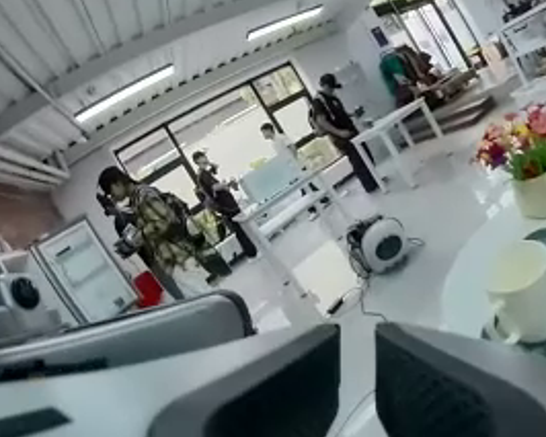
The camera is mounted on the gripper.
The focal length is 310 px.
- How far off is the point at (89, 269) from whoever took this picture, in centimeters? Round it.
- 234 centimeters or so.
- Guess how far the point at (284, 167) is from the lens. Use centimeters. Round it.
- The point at (284, 167) sits about 240 centimeters away.
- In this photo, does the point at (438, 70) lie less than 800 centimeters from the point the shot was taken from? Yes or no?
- yes
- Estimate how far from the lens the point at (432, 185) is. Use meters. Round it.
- Roughly 2.68 meters from the viewpoint.
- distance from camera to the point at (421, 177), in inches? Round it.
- Around 120 inches.
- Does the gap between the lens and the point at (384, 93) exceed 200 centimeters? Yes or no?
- yes
